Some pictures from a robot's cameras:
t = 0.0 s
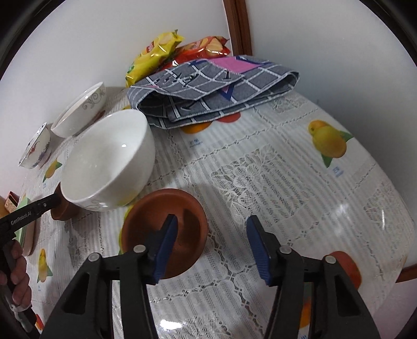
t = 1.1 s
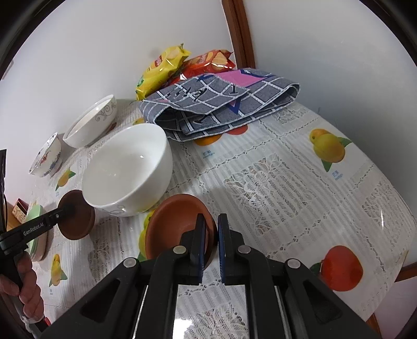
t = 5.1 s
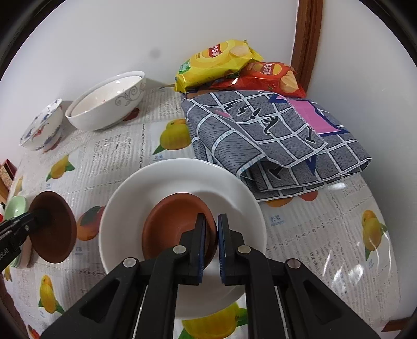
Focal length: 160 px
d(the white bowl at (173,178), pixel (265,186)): 0.092m
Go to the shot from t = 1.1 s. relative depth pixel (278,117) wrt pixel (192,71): -0.109m
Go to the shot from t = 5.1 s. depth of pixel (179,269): 0.065m
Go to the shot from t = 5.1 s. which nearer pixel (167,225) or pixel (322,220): pixel (167,225)
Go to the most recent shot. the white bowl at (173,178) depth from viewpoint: 0.137m
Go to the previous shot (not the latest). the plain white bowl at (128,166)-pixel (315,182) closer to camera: pixel (315,182)
